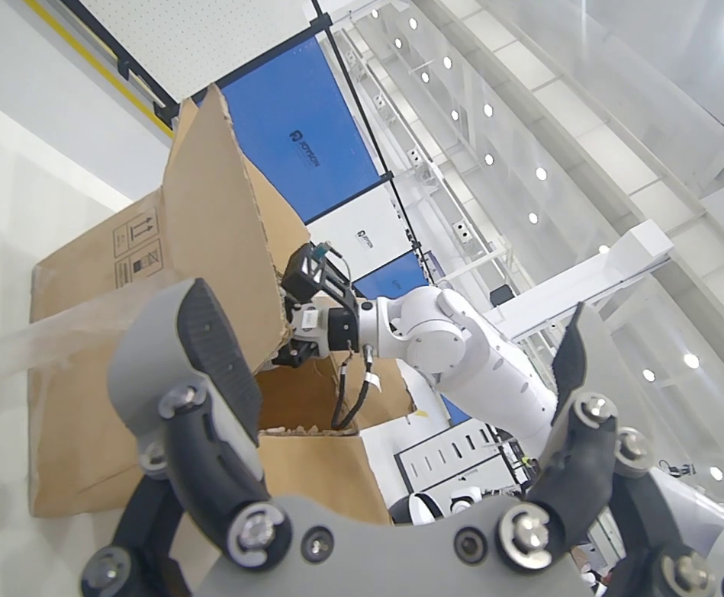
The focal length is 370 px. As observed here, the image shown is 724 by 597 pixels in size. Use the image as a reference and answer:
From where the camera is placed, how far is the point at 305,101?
2480mm

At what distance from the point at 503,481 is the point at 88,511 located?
311.6 centimetres

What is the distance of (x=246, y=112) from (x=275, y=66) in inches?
14.01

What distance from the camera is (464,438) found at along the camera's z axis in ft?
10.006

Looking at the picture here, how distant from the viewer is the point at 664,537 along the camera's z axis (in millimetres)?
64

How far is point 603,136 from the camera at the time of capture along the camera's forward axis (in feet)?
17.558

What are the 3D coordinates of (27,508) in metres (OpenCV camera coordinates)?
(-0.251, 0.158, 0.278)

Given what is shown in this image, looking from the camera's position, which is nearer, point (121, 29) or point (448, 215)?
point (121, 29)

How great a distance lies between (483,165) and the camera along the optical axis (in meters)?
7.499

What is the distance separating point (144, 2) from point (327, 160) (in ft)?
4.850

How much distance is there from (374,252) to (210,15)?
2724mm

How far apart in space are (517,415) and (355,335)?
0.733ft

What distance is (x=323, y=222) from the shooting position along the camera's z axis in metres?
3.543

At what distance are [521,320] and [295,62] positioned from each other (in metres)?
5.361

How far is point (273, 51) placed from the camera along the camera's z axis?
215.0 centimetres

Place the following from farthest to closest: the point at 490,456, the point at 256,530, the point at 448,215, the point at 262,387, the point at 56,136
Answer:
the point at 448,215, the point at 490,456, the point at 56,136, the point at 262,387, the point at 256,530

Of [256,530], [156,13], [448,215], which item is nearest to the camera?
[256,530]

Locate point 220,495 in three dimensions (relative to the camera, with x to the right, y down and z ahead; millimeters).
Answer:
(-27, 38, 73)

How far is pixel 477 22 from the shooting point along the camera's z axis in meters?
6.215

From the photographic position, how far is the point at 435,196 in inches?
291.31

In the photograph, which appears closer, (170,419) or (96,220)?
(170,419)

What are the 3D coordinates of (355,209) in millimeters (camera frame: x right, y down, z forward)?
(-62, -869, 3545)

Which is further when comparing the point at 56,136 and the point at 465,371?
the point at 56,136
